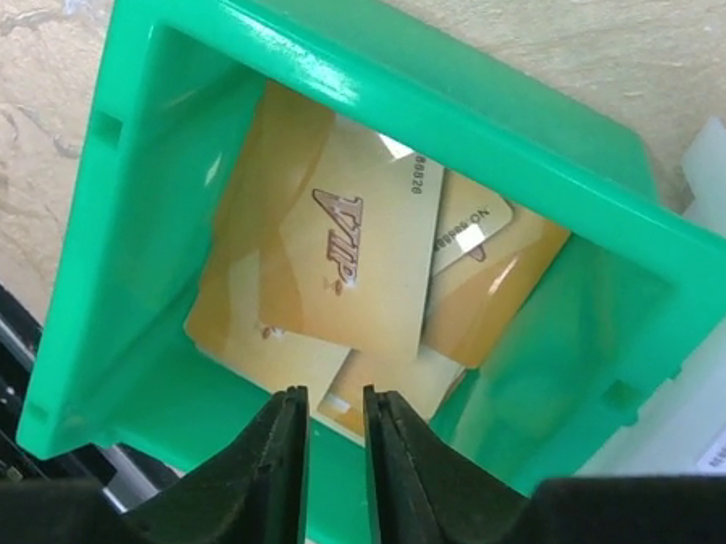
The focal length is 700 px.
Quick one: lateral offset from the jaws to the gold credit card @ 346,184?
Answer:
Right by 0.3 cm
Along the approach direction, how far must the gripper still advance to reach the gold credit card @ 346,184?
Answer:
Around 7.9 cm
